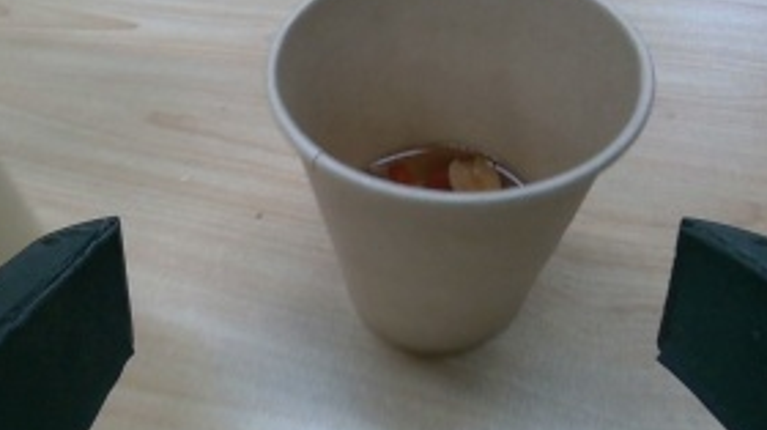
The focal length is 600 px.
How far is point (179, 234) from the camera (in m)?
0.20
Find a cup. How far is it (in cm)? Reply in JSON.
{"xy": [464, 50], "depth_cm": 16.5}
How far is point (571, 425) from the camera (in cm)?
15.1
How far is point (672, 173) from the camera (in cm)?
19.7
